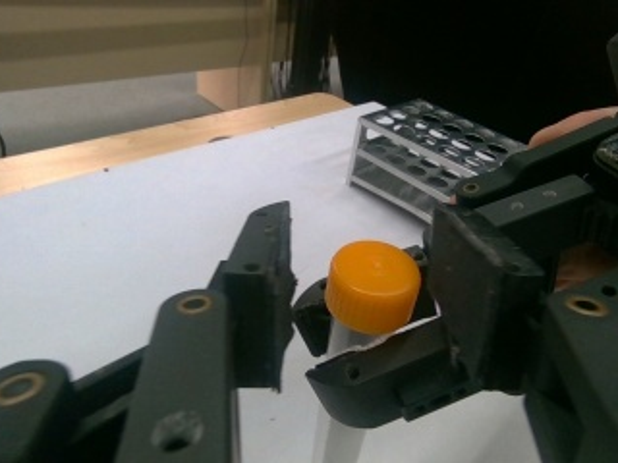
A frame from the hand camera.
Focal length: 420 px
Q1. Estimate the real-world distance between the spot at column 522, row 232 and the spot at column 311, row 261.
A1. That's roughly 21.6 centimeters.

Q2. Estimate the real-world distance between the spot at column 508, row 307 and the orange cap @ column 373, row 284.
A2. That's roughly 2.8 centimeters.

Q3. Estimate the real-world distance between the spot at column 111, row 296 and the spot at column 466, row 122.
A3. That's roughly 34.8 centimeters.

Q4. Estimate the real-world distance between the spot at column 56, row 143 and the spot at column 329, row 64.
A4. That's roughly 116.4 centimeters.

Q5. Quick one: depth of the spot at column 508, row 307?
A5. Roughly 7.1 centimeters.

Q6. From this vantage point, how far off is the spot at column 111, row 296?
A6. I'd estimate 27.7 centimeters.

